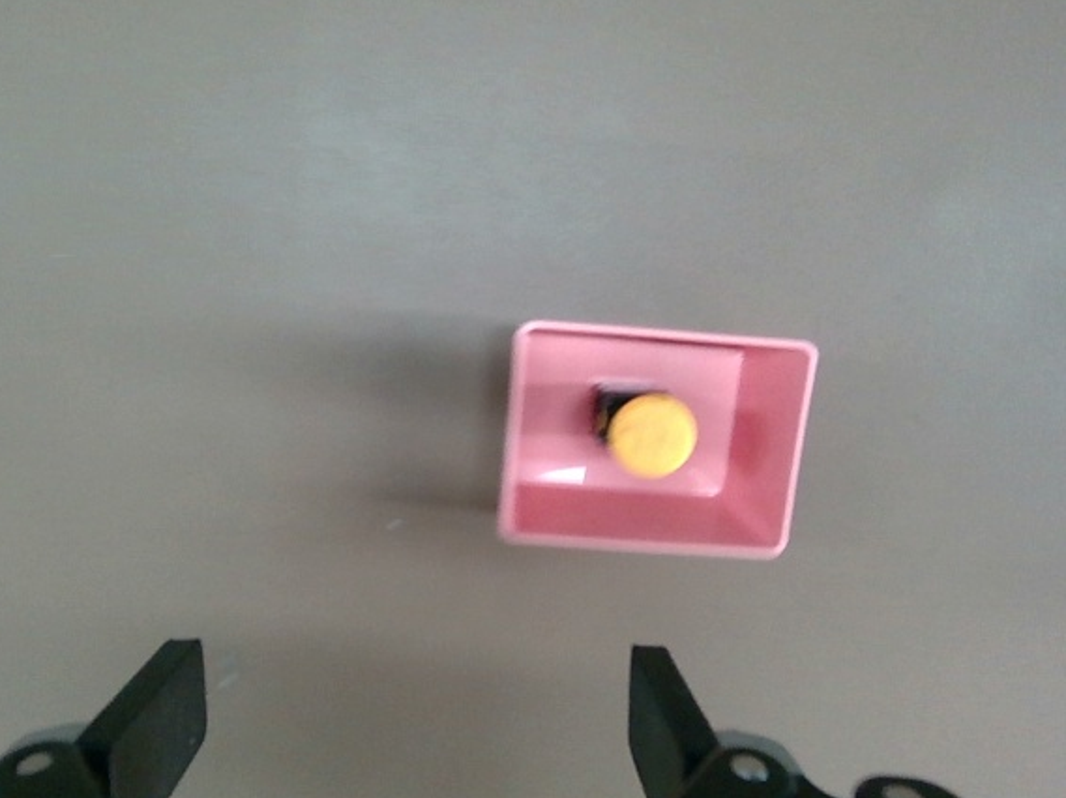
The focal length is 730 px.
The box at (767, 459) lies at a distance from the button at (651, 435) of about 3.3 inches.
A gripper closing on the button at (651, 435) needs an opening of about 1.6 inches.
